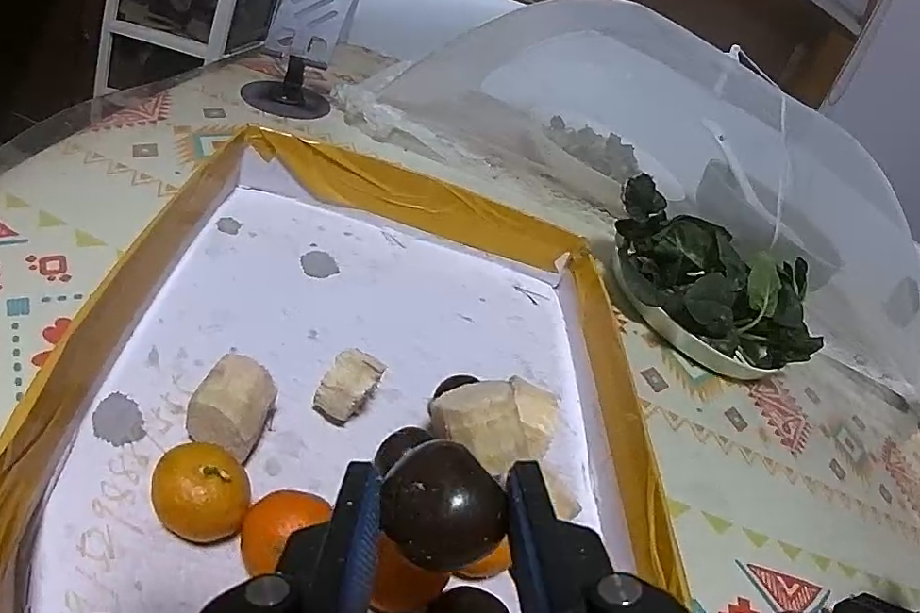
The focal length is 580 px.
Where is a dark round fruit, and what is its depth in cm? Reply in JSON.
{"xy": [443, 507], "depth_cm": 10.9}
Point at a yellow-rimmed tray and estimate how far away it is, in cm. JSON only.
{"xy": [65, 538], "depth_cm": 15.3}
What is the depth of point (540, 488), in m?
0.109
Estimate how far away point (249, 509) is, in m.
0.168
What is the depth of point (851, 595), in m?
0.266
